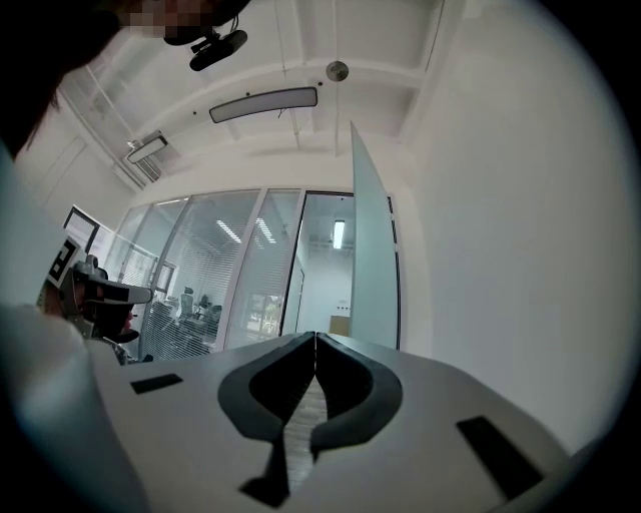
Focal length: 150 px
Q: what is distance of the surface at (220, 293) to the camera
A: Approx. 115.7 cm
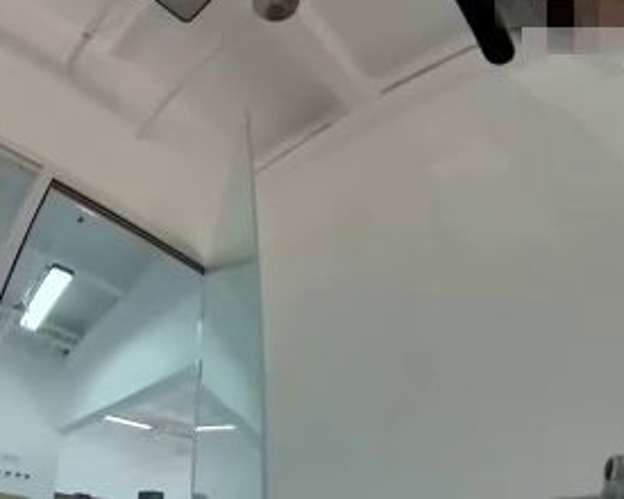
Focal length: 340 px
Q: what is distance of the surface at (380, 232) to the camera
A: Approx. 176.2 cm
